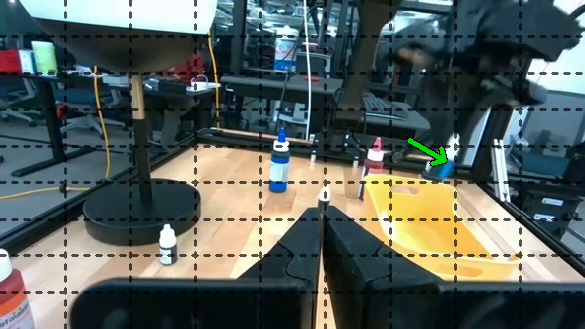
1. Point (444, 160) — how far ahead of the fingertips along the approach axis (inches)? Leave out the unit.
8
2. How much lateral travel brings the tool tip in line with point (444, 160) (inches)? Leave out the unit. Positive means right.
6
